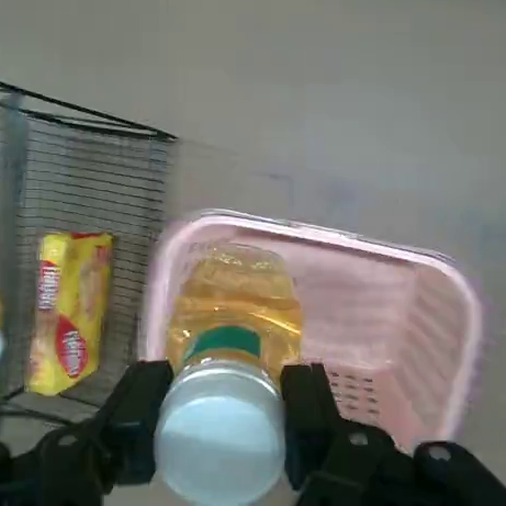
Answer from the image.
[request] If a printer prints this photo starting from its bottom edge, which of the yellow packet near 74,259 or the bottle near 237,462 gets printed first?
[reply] The bottle.
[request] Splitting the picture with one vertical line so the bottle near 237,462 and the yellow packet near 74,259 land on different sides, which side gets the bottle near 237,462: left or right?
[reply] Right.
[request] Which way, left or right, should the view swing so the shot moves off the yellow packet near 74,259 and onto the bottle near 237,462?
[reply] Right.
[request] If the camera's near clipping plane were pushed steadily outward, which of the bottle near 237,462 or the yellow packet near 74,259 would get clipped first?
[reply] The bottle.
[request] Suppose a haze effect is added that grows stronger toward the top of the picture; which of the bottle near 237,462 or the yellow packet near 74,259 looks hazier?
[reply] The yellow packet.
